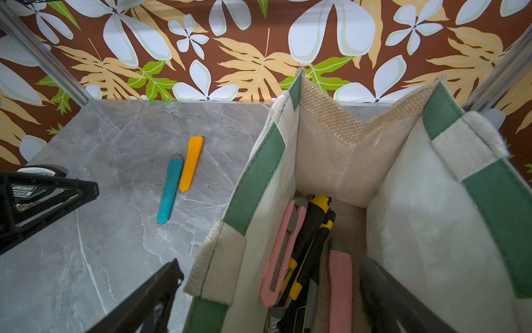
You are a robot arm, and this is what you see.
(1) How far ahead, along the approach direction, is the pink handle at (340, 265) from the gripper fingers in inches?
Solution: 5.2
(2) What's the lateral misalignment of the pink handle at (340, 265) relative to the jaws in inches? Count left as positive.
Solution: -4.6
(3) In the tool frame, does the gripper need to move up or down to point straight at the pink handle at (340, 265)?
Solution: down
